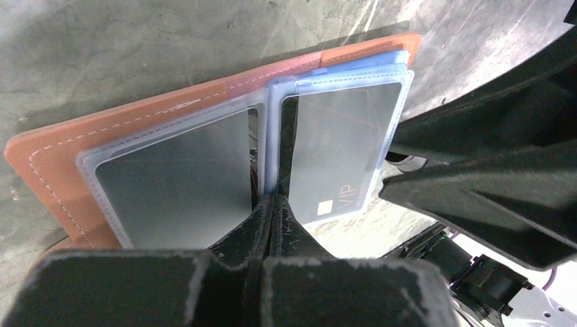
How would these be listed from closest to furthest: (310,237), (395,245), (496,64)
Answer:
(310,237) → (496,64) → (395,245)

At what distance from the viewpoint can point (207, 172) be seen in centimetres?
10.7

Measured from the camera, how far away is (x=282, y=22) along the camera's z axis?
0.329 ft

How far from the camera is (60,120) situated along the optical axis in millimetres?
78

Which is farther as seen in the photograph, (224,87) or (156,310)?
(224,87)

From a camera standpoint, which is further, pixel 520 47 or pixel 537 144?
pixel 520 47

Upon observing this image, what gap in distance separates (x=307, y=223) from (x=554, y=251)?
0.376 ft

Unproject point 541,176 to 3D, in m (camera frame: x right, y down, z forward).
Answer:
(0.096, 0.004, 0.110)

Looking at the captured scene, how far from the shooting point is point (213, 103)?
9.7cm

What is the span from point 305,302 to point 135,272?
0.063ft

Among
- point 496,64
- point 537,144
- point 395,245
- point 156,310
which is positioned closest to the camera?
point 156,310

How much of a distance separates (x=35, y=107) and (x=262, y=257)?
0.224 feet

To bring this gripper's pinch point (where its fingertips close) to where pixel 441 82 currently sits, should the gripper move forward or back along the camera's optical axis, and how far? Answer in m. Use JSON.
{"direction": "forward", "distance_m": 0.050}

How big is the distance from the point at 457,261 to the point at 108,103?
0.522 m

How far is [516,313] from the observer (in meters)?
0.380

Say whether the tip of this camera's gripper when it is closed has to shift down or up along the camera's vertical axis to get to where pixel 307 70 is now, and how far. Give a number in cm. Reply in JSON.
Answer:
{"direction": "up", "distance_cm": 5.5}

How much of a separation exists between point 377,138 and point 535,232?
84mm

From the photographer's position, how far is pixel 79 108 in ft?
0.258

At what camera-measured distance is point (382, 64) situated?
12.8 cm

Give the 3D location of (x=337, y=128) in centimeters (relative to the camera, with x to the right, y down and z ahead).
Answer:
(2.3, -1.7, 13.2)

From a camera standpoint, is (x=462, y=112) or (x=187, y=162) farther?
(x=462, y=112)

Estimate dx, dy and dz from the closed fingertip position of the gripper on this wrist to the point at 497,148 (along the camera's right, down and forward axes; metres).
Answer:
(0.119, -0.026, 0.007)

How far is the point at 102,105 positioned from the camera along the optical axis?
8.2cm

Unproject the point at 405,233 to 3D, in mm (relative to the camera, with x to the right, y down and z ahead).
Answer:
(158, 91, 392)

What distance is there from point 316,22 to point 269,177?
2.58 inches

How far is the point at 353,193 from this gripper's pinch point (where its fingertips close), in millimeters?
48

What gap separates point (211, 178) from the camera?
109 millimetres
